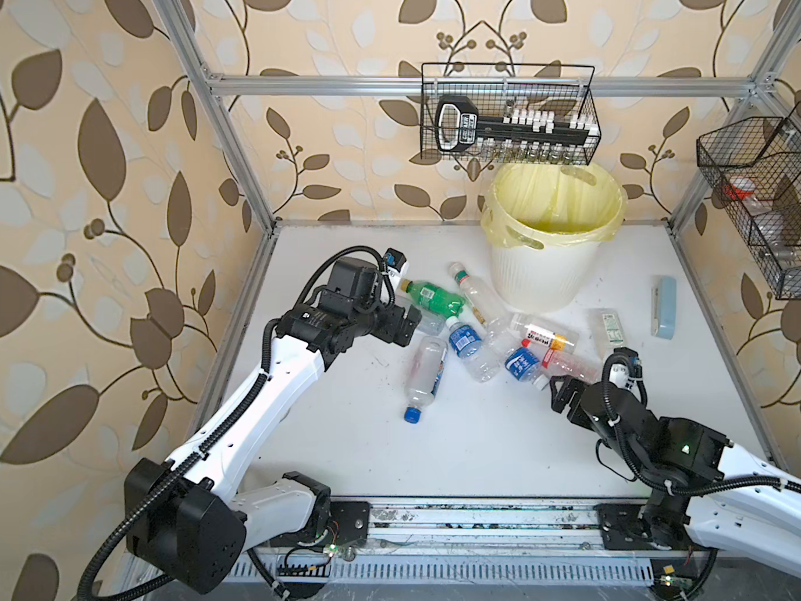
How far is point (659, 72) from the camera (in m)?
0.921
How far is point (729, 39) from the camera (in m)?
0.865
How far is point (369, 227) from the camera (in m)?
1.222
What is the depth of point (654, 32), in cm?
85.9
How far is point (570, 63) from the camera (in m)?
0.912
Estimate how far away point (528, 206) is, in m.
1.060
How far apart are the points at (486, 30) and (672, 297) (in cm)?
71.6
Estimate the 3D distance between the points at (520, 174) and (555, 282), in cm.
25.8
